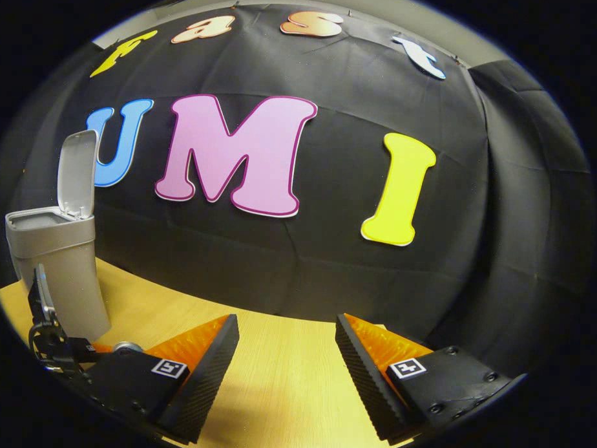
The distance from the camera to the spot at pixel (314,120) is 402 millimetres.
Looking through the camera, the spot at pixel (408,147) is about 421 millimetres away.
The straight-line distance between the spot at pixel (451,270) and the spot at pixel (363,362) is 634 millimetres.
